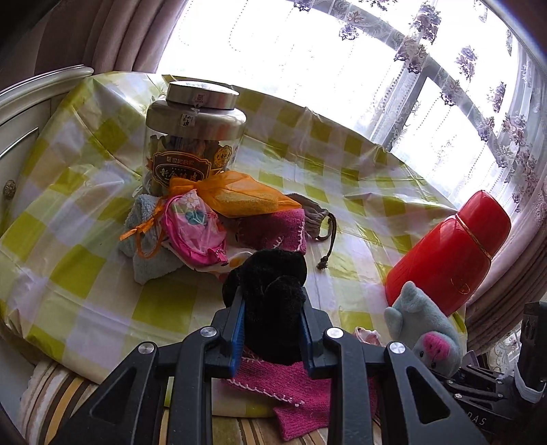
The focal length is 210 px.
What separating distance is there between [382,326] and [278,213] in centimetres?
21.2

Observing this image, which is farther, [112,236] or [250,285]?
[112,236]

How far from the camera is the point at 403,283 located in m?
0.26

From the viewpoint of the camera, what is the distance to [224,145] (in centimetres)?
23.0

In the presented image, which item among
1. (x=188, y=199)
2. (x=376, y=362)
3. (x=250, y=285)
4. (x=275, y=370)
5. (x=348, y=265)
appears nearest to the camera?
(x=376, y=362)

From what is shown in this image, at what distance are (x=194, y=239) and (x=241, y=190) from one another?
0.08 meters

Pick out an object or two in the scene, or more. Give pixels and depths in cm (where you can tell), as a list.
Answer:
- orange organza bag (239, 195): 22.0 cm
- magenta knitted glove (274, 229): 23.5 cm
- pink flowered pouch (193, 233): 17.0 cm
- glass jar (195, 137)
- black fuzzy scrunchie (270, 288): 9.8 cm
- grey drawstring pouch (315, 219): 32.0 cm

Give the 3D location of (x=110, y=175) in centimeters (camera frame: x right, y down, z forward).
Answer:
(-25.6, -9.7, 25.5)

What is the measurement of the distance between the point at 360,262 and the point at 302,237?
0.560ft

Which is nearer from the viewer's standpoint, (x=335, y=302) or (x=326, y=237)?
(x=335, y=302)

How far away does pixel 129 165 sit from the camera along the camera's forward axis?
28.9cm

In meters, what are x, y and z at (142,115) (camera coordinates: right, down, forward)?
(-0.229, -0.218, 0.281)

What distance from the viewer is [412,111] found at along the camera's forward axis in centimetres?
53.3

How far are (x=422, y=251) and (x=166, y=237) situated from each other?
0.32 m

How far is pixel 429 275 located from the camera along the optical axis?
221mm

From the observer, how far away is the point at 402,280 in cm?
26.5

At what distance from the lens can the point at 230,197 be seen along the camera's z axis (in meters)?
0.22

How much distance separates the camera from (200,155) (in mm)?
219
